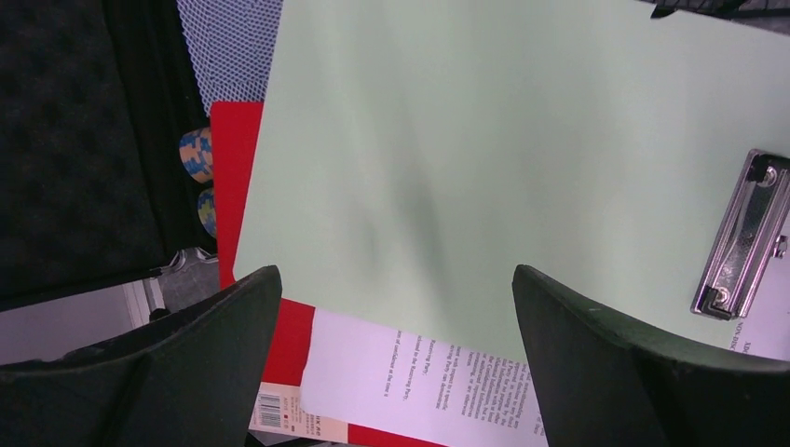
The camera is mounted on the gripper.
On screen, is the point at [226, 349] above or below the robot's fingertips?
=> below
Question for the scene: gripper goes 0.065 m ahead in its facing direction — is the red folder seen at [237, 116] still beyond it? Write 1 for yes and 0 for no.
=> 1
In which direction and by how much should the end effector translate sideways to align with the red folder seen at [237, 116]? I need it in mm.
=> 100 mm left
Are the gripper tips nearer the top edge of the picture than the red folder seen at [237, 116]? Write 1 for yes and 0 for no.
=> 0
